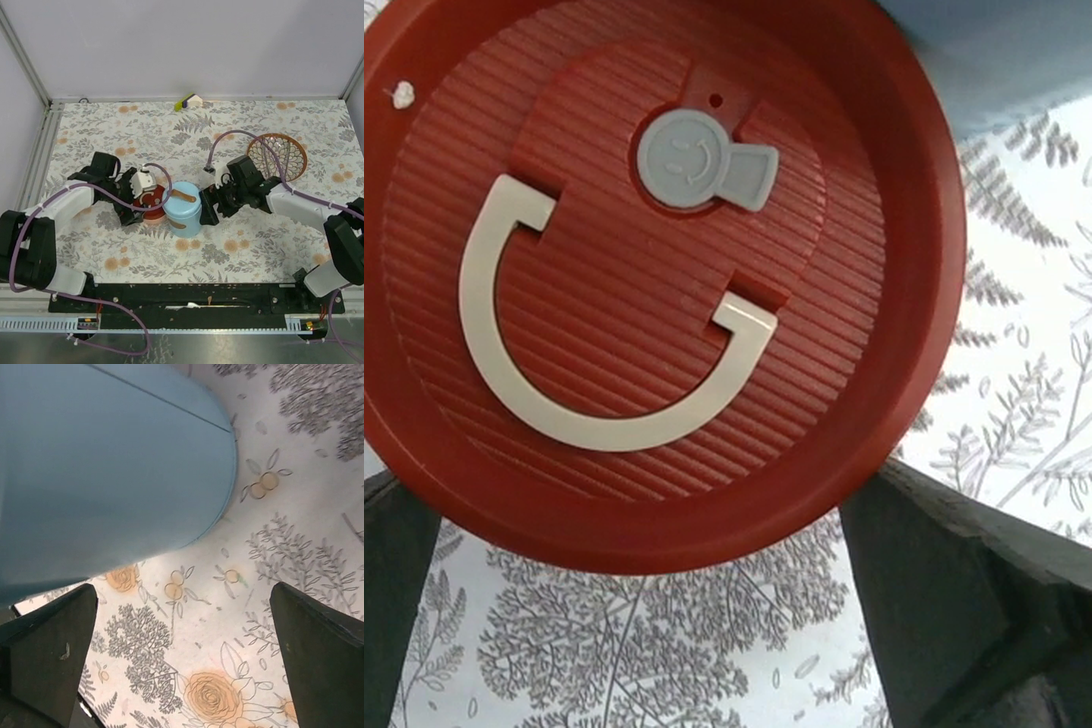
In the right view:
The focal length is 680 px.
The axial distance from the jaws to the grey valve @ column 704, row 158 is 1.6 centimeters.
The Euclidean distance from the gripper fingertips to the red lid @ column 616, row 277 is 5.2 centimeters.
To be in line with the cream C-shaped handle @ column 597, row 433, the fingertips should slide 0.8 centimeters to the left.
